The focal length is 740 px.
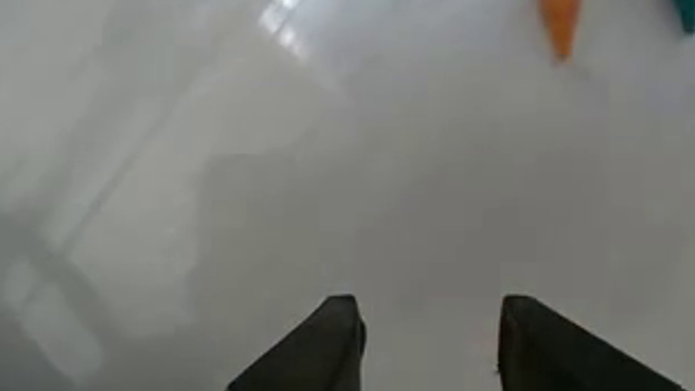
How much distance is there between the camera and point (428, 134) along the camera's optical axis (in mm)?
155

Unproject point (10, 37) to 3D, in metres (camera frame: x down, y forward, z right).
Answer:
(-0.034, 0.158, -0.072)

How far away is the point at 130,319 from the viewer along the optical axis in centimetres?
16.5

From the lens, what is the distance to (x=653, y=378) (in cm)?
7.6

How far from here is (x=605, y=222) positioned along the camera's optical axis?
6.11 inches

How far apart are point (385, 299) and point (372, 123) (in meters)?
0.039

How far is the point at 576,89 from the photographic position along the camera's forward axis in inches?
5.97

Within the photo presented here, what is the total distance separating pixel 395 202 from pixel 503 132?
0.090ft

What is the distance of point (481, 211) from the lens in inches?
6.17

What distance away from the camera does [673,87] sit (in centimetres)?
15.0

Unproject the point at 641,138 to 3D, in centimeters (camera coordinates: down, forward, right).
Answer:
(-1.2, 15.2, 6.2)

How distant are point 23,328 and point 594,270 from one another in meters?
0.128

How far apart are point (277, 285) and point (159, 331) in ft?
0.095

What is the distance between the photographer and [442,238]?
158 millimetres

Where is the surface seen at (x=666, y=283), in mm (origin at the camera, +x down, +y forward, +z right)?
(19, 156, 69)

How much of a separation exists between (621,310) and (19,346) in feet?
0.443

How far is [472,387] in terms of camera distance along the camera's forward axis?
16.2cm

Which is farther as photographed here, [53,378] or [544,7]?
[53,378]
